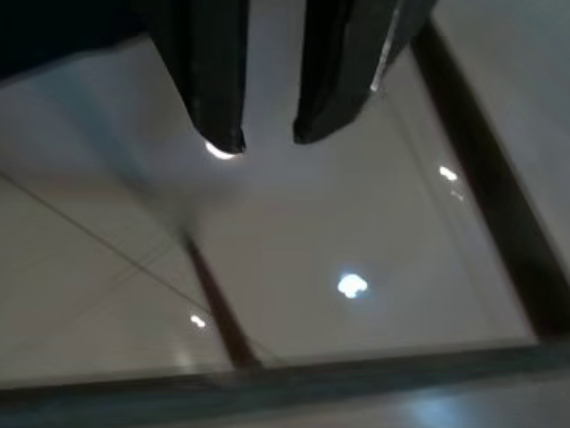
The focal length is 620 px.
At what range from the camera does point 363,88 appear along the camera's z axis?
3.47 inches

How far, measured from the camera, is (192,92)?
8.6 cm

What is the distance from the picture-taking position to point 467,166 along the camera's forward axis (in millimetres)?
671

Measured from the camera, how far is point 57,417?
14.6 cm

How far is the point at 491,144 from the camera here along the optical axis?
659mm

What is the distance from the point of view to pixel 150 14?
0.253 feet

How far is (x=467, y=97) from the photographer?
2.273ft

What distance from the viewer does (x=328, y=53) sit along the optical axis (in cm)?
8.2
